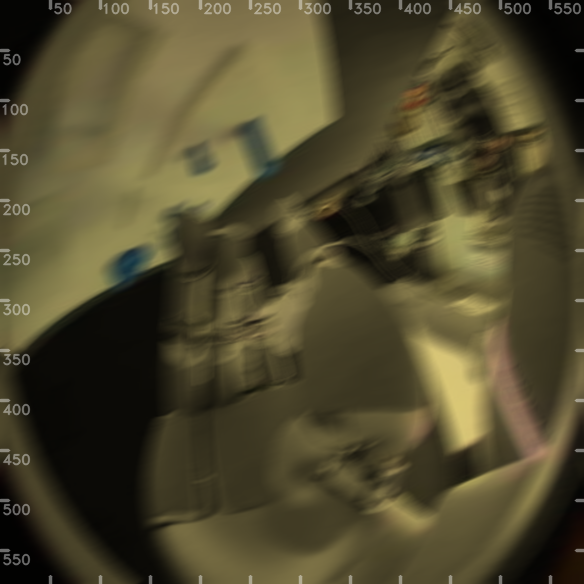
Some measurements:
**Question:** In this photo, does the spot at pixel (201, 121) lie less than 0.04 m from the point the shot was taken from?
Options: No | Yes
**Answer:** No

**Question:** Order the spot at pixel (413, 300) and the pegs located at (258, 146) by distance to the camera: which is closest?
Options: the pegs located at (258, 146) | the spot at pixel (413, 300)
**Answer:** the pegs located at (258, 146)

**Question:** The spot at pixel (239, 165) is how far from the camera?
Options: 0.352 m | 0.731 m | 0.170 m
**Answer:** 0.170 m

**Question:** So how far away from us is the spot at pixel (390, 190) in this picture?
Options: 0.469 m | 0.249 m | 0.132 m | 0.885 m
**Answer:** 0.885 m

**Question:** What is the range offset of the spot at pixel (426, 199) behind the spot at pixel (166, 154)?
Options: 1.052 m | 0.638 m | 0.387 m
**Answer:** 0.638 m

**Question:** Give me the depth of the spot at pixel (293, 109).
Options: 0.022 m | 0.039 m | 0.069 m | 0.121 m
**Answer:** 0.121 m

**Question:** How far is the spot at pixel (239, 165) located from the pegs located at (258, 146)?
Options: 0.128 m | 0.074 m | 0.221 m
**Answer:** 0.074 m

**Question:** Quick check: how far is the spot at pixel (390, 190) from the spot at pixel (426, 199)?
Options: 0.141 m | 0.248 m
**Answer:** 0.248 m

